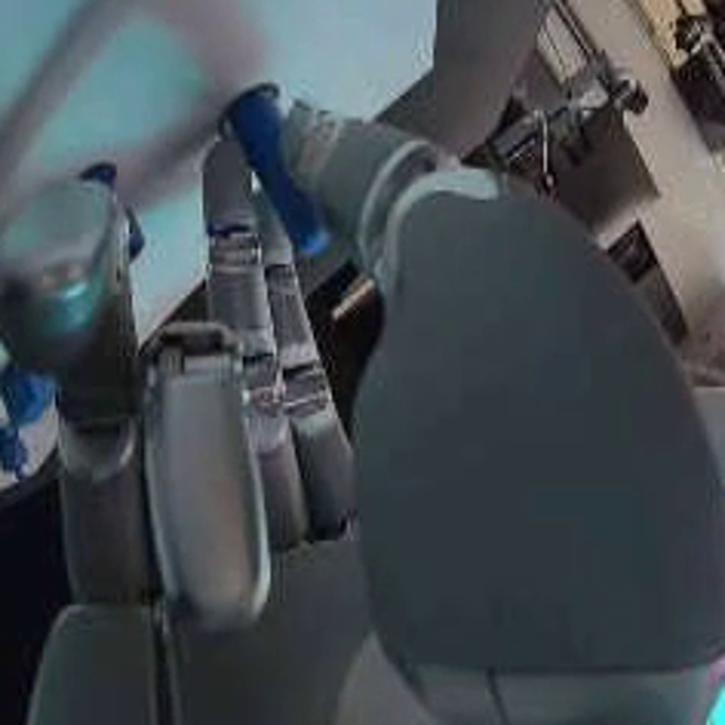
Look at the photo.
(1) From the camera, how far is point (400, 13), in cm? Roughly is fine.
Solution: around 13 centimeters
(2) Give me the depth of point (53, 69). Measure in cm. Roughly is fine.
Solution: around 6 centimeters
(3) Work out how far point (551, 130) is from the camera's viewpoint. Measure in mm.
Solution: around 1288 millimeters
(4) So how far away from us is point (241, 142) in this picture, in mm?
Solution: around 110 millimeters
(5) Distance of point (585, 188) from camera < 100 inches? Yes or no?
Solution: yes
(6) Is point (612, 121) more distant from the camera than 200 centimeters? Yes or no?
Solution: no
